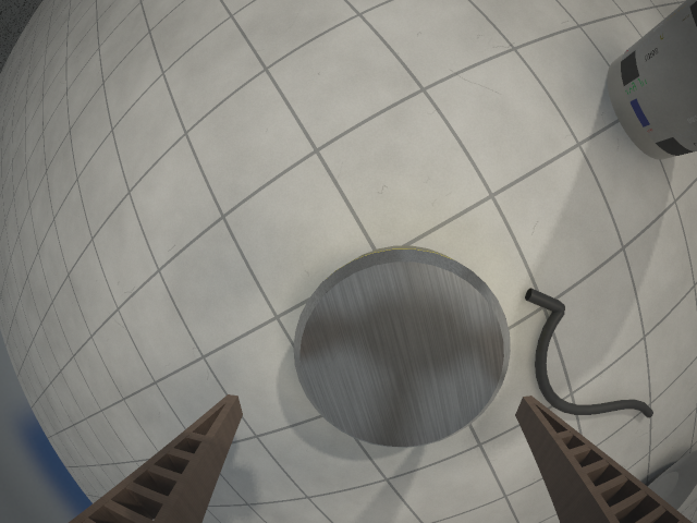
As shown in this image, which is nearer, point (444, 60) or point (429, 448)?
point (444, 60)

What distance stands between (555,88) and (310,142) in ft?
0.43

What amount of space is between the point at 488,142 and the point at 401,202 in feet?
0.17

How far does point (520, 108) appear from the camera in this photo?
11.6cm

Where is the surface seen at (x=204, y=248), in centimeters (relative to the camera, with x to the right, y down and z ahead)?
(-7.9, -0.7, 15.2)

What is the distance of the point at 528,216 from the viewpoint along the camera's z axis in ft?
0.40

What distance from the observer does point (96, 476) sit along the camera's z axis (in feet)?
0.75

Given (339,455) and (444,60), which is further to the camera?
(339,455)

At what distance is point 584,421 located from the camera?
4.83 inches

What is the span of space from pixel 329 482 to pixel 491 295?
0.503 ft

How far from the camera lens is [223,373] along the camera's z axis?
0.518ft

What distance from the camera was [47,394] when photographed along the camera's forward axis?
0.23 meters

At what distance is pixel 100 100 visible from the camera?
6.34 inches

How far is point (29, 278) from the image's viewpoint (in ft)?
0.68

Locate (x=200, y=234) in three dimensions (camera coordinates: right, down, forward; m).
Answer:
(-0.081, -0.015, 0.151)

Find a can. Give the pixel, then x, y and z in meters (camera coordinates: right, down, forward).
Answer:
[402, 347], at (0.019, 0.030, 0.102)

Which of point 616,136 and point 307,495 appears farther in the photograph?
point 307,495

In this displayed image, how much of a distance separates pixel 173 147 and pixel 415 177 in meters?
0.14
